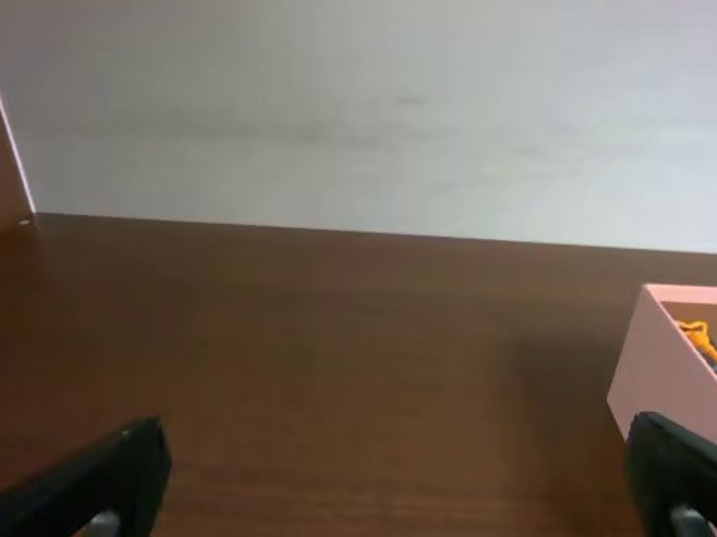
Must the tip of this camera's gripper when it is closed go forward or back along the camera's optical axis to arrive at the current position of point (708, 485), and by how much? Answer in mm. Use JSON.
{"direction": "back", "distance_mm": 28}

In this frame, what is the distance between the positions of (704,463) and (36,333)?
508mm

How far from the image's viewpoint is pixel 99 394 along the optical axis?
0.38 meters

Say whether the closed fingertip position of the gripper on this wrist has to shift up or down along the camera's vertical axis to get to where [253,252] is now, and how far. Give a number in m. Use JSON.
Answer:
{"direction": "up", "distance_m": 0.053}

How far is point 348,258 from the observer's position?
576 mm

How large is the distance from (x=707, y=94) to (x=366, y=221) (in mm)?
422

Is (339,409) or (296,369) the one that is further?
(296,369)

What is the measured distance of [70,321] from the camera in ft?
1.53

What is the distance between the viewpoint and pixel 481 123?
562 mm

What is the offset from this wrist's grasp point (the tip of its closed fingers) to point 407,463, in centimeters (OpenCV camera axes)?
(2.4, 9.0, 21.2)

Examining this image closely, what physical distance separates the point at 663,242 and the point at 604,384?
320mm

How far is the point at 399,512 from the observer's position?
276 millimetres

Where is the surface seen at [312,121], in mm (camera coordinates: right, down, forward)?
(-54, -179, 596)

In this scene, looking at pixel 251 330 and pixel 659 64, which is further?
pixel 659 64

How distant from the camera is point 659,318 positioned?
28.6 centimetres

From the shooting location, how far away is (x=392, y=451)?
31.6cm

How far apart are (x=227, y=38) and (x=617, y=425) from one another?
1.832 feet

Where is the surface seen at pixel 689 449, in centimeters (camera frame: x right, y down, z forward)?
(5.2, 2.9, 7.2)

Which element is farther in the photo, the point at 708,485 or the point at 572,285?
the point at 572,285

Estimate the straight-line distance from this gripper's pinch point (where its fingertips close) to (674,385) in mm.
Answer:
247

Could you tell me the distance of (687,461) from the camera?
0.07 metres

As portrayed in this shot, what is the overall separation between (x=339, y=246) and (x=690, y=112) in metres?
0.43

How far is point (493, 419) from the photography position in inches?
13.30

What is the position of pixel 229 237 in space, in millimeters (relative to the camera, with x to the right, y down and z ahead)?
(-163, -39, 635)

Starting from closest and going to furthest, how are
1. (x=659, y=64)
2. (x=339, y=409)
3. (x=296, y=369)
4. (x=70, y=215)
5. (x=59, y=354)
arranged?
1. (x=339, y=409)
2. (x=296, y=369)
3. (x=59, y=354)
4. (x=659, y=64)
5. (x=70, y=215)

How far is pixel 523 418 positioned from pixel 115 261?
1.557 feet

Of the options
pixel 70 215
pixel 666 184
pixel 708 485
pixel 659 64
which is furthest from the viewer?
pixel 70 215
